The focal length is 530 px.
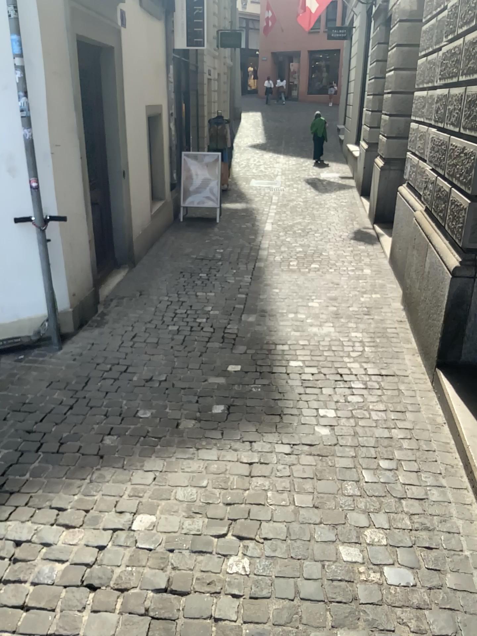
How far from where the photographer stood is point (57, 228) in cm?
380

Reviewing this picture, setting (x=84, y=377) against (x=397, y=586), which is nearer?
(x=397, y=586)

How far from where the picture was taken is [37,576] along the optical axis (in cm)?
195

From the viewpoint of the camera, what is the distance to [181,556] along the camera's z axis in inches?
80.7

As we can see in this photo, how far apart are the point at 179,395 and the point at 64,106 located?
221 cm

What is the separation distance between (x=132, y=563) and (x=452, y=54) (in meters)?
3.76

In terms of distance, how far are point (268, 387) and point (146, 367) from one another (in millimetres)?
878

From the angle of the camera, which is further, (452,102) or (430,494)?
(452,102)

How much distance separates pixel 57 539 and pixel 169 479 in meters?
0.57

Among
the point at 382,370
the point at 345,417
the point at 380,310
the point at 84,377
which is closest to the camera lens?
the point at 345,417

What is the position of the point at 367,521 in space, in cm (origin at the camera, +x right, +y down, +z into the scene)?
(56, 90, 227)

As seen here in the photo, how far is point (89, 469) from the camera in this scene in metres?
2.57

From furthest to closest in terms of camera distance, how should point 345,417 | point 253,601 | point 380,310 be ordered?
point 380,310, point 345,417, point 253,601

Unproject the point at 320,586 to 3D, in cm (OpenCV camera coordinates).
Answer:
(30, 100, 193)

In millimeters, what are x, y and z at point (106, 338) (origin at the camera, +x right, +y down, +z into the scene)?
(-1030, 212, 4195)

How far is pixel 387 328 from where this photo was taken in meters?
4.56

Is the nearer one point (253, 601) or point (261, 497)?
point (253, 601)

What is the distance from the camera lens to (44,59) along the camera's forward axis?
350 cm

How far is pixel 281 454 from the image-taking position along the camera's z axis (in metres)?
2.74

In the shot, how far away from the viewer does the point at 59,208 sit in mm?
3818

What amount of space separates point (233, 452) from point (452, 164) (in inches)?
99.5

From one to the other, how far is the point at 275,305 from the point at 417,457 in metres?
2.46

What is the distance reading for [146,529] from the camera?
2.19 m
